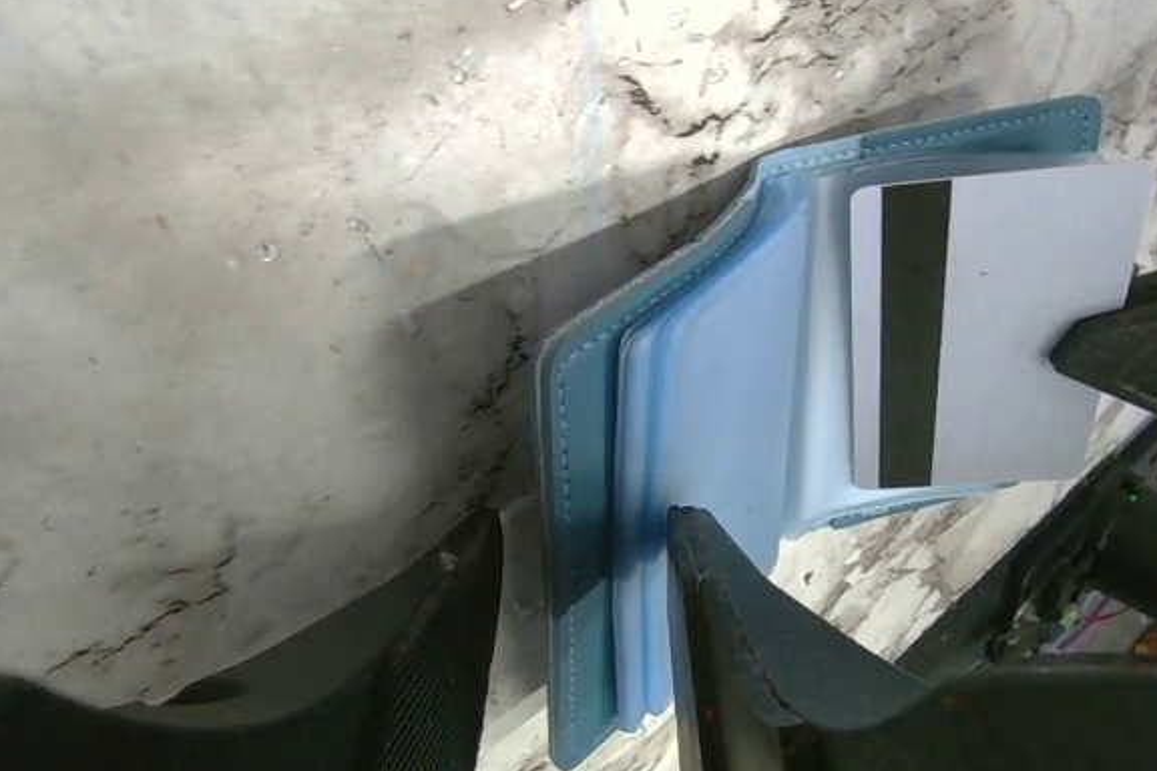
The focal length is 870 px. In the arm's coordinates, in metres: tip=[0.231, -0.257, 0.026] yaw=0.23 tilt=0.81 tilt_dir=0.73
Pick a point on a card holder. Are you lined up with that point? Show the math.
Card holder: pixel (1041, 129)
Where the gripper would land if lowered straight down: (584, 524)
Error right in the picture ≈ 0.113 m
Error up in the picture ≈ 0.053 m
Picture right, in the arm's axes = (cos(yaw), sin(yaw)) = (cos(0.23), sin(0.23)) = (0.974, 0.228)
Picture up, in the arm's axes = (-sin(yaw), cos(yaw)) = (-0.228, 0.974)
Move = error right × picture right + error up × picture up = 0.113 × (0.974, 0.228) + 0.053 × (-0.228, 0.974) = (0.098, 0.077) m
Target = tip + move = (0.231, -0.257) + (0.098, 0.077) = (0.329, -0.180) m
Distance to move = √(0.098² + 0.077²) = 0.125 m
Lined up (within 0.02 m)? 0.125 ≥ 0.02, so no
